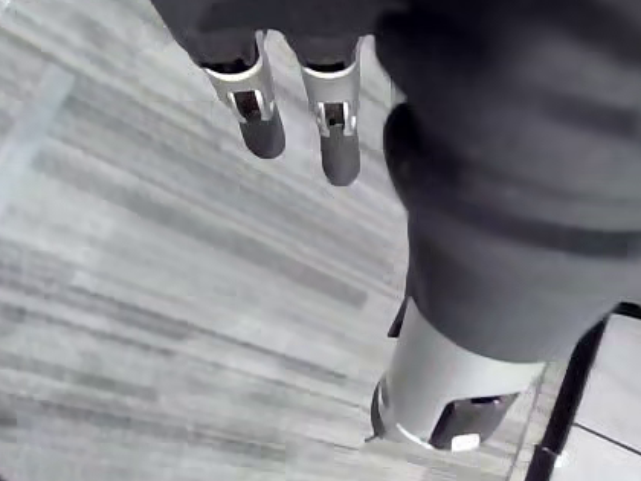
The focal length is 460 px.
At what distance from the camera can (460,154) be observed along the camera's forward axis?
6.1 cm

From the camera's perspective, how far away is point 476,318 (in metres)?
0.079

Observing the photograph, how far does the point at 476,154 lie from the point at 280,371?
668 mm

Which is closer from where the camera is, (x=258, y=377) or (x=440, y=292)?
(x=440, y=292)

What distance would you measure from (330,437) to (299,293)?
0.242m

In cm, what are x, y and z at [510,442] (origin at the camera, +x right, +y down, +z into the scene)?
(40.3, 42.9, 93.9)

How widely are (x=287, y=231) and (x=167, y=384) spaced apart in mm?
246

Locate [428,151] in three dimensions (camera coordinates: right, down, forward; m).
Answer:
(0.015, -0.013, 0.065)

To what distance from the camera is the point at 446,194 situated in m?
0.065

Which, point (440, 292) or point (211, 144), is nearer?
point (440, 292)

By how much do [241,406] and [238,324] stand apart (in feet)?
0.386

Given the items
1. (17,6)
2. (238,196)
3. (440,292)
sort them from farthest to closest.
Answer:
(238,196) → (17,6) → (440,292)

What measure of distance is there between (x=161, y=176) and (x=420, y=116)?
1.887ft

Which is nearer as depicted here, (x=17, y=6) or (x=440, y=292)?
(x=440, y=292)

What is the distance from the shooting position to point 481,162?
59 millimetres

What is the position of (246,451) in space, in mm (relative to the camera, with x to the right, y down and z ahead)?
(-100, 297, 684)

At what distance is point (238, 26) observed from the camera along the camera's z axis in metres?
0.097

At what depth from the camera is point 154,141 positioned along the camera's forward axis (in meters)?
0.591

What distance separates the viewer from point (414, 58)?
0.200 feet

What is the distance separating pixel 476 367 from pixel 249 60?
100mm

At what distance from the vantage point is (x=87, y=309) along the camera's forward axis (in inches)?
22.95

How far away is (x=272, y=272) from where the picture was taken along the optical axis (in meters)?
0.670

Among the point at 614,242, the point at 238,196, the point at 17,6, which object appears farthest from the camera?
the point at 238,196
